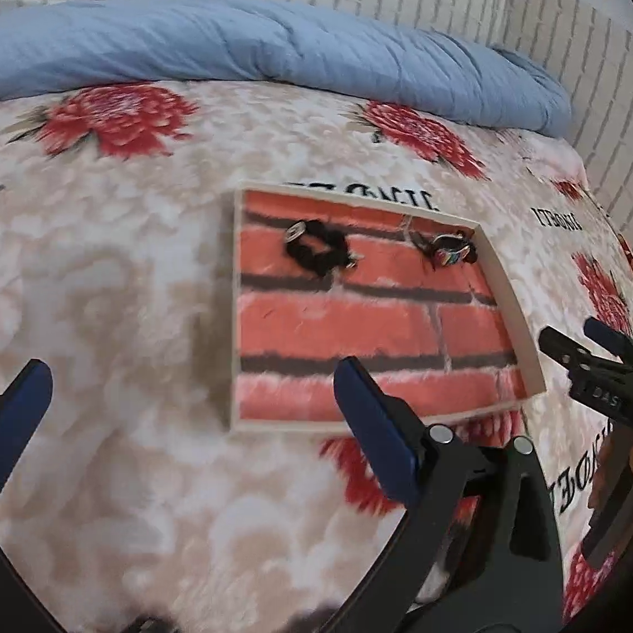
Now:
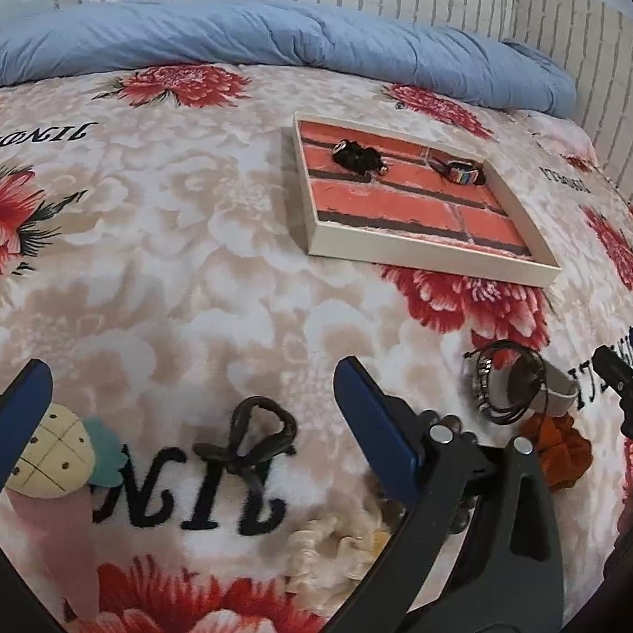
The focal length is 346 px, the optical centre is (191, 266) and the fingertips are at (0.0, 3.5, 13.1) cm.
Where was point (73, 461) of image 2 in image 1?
out of view
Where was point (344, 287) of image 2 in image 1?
[267, 475]
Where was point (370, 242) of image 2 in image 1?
[309, 420]
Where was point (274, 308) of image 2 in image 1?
[177, 511]
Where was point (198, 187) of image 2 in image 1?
[98, 321]
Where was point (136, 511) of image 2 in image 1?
out of view
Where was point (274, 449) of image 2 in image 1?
out of view
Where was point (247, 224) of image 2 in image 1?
[153, 391]
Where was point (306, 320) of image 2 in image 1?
[214, 525]
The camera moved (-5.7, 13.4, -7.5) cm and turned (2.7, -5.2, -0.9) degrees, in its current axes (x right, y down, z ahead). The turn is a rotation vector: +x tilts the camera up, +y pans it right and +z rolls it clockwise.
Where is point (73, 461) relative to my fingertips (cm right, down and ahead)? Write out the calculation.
Match in image 1: out of view, so can't triangulate
Estimated depth ≈ 14.7 cm
Right of the camera ≈ -5.9 cm
Down from the camera ≈ 9.9 cm
From the fingertips = (right, down, depth) - fingertips = (-5.9, 9.9, 14.7) - (0.0, 3.5, 13.1) = (-5.9, 6.4, 1.6) cm
Between the fingers? no
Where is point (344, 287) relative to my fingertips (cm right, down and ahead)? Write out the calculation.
Match in image 1: (267, 475)
Lens distortion: too large to triangulate
Estimated depth ≈ 25.8 cm
Right of the camera ≈ 12.3 cm
Down from the camera ≈ 1.8 cm
From the fingertips = (right, down, depth) - fingertips = (12.3, 1.8, 25.8) - (0.0, 3.5, 13.1) = (12.3, -1.7, 12.7) cm
Between the fingers? no
